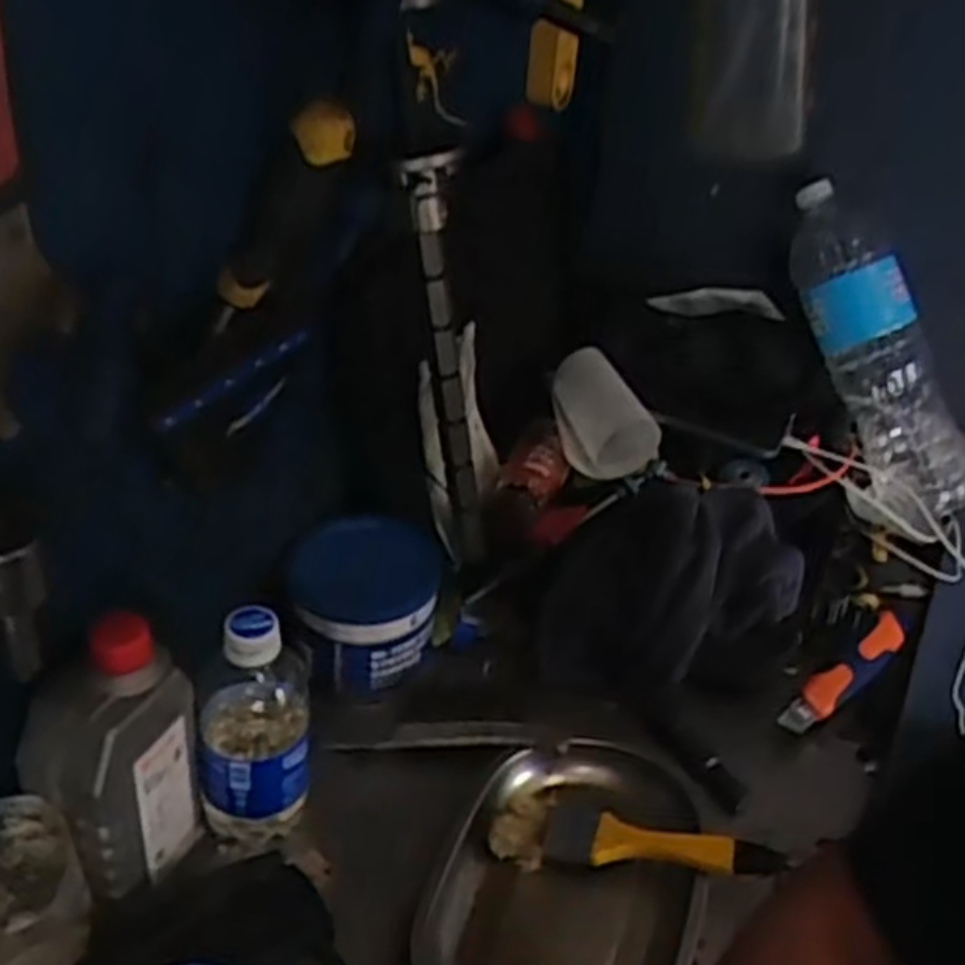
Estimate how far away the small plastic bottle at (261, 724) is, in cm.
62.7
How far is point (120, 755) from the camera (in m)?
0.552
